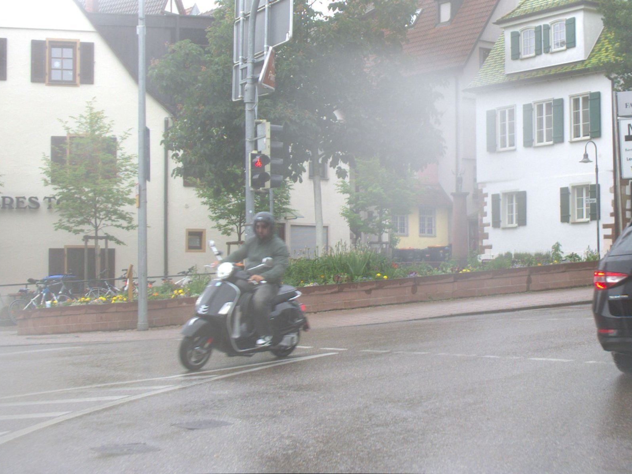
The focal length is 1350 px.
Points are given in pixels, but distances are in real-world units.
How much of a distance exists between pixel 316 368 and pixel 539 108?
3965 cm

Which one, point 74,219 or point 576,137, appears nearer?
point 74,219

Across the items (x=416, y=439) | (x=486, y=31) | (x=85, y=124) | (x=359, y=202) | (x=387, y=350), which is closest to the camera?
(x=416, y=439)

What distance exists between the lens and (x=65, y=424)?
9.99 m

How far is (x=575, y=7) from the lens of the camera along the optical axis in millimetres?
50339

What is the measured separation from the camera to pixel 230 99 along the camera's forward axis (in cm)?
2623

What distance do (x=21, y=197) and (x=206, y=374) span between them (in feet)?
89.7

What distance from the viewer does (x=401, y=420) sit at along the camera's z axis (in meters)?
9.71

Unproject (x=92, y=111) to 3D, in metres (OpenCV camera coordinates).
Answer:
(-6.66, -3.72, 40.24)

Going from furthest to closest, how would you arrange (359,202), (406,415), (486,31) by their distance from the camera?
1. (486,31)
2. (359,202)
3. (406,415)

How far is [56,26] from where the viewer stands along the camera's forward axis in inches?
1577

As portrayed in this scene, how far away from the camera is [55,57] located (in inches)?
1575

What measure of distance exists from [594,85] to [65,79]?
65.9 feet

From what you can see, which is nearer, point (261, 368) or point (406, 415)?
point (406, 415)

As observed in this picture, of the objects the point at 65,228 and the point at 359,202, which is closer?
the point at 65,228

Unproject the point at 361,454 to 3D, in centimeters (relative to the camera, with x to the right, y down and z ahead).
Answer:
(28, 133, 836)

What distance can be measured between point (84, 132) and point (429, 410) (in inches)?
1232

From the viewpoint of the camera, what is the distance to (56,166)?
1569 inches

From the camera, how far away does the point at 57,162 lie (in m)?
39.9

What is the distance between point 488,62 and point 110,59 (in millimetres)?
26161

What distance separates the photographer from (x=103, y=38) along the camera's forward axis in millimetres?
40428

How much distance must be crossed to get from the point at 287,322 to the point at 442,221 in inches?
1875

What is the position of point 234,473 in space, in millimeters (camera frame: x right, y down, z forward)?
(-471, 1345, 7771)
